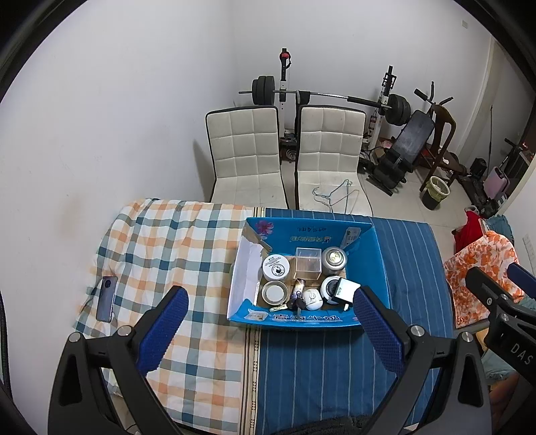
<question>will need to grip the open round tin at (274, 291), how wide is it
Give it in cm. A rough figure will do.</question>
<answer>Around 7 cm</answer>
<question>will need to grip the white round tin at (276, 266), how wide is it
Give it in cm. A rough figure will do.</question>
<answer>Around 7 cm</answer>
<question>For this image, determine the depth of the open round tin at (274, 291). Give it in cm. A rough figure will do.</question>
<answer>Around 48 cm</answer>
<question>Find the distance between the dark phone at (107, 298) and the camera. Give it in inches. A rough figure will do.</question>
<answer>Around 18 in</answer>
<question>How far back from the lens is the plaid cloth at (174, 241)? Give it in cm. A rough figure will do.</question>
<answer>Around 60 cm</answer>
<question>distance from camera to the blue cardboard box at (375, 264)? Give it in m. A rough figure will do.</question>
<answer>Around 0.44 m</answer>
